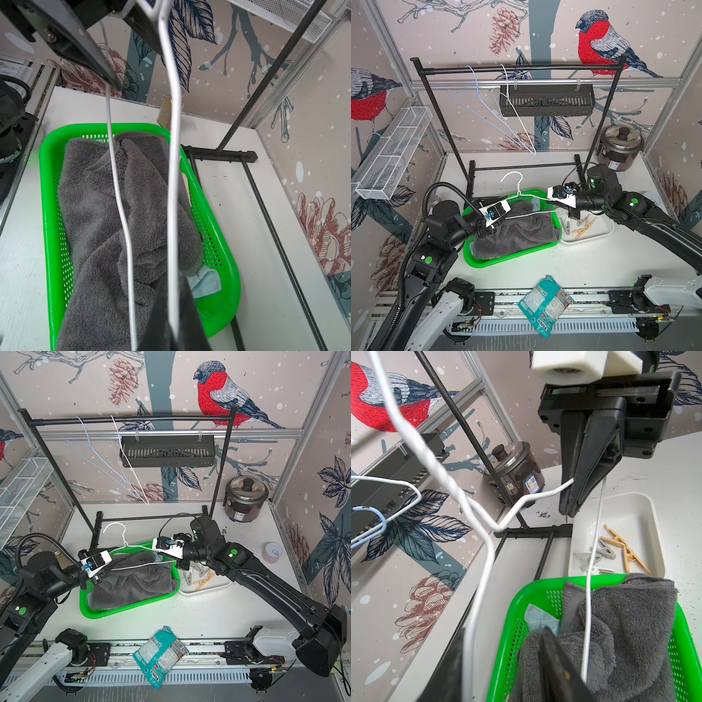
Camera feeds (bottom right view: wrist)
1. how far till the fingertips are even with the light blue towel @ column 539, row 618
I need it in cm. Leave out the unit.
20.5
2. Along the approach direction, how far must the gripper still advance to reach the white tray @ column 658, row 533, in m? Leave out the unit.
0.252
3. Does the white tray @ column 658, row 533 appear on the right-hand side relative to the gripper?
yes
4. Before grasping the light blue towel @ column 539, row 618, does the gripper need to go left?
no
